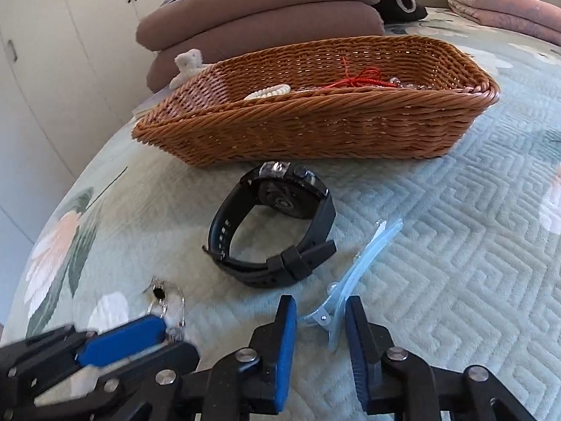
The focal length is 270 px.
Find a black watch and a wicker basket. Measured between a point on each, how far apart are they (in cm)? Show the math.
Black watch: at (288, 187), depth ≈ 13.9 cm
Wicker basket: at (205, 124), depth ≈ 15.5 cm
Difference across the image ≈ 7.6 cm
Depth difference = 15.5 - 13.9 = 1.6 cm
Total distance = √(difference across the image² + depth difference²) = √(7.6² + 1.6²) = 7.8 cm
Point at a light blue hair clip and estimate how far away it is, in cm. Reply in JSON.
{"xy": [329, 314], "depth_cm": 12.5}
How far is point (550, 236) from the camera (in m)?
0.124
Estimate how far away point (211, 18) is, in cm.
43.0
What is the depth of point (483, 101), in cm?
11.7
